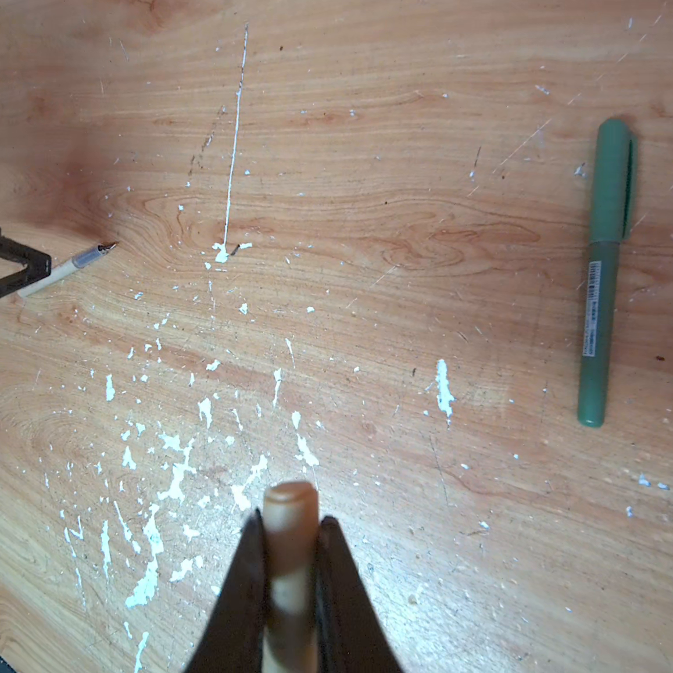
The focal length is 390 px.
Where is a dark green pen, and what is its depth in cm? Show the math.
Position in the image: (612, 186)
Edges: (593, 426), (618, 120)
Span in pixels = sqrt((618 - 593)^2 + (426 - 120)^2) = 307 px
True span: about 13.9 cm
Distance from the camera = focal length * true span / span in pixels = 390 * 13.9 / 307 = 17.7 cm
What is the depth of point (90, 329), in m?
0.338
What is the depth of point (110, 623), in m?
0.288
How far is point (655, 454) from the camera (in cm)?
17.8
